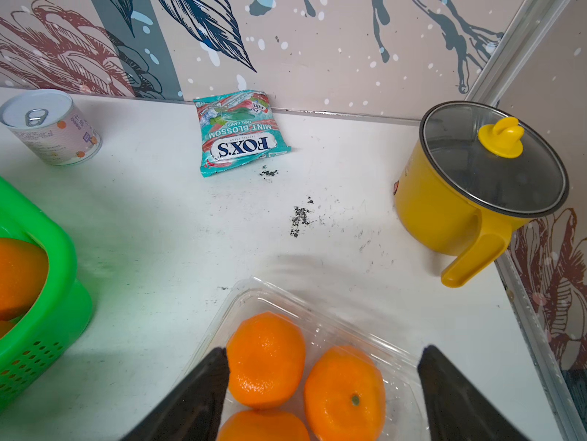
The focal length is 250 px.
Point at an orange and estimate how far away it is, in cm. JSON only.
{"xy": [266, 343], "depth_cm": 21.9}
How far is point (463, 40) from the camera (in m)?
0.418
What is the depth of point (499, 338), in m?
0.303
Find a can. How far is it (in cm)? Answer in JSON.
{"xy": [42, 115], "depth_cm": 31.2}
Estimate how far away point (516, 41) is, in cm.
39.8
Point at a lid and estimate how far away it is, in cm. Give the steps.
Pixel: (516, 181)
Edge pixels: (471, 200), (516, 119)
Span in the image = √((516 - 471)² + (200 - 119)²) = 93 px
True span ≈ 10.2 cm
Depth = focal length · true span / span in the image = 250 · 10.2 / 93 = 27.4 cm
